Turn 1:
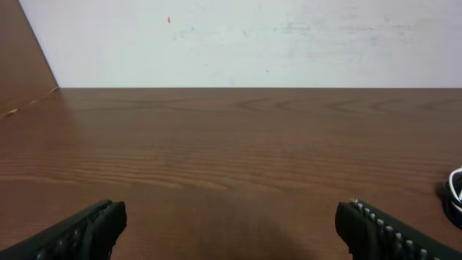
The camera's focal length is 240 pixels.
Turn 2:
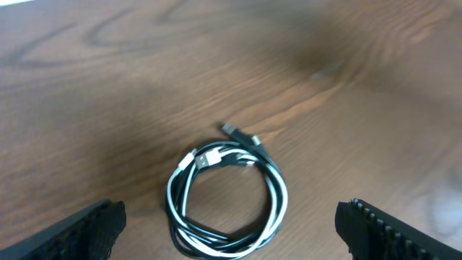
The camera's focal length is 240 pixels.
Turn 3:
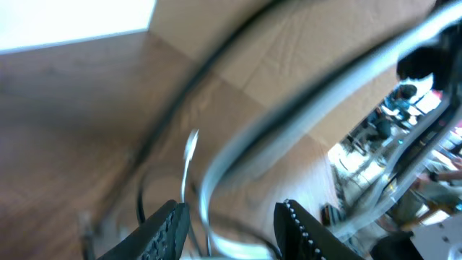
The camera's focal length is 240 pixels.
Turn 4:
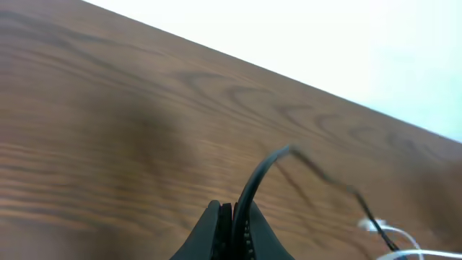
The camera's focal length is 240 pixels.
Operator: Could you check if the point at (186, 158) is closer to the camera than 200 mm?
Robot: No
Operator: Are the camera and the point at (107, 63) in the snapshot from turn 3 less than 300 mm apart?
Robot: No
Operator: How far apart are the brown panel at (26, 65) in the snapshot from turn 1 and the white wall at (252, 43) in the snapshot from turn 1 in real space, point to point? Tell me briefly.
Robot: Straight line: 544 mm.
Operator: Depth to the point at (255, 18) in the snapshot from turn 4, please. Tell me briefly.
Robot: Maybe 415 mm.
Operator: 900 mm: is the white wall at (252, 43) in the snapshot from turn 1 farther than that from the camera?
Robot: No
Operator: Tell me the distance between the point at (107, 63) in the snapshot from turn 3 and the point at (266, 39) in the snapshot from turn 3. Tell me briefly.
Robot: Around 487 mm, point to point.
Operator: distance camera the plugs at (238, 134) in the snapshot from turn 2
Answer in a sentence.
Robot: Its depth is about 268 mm.
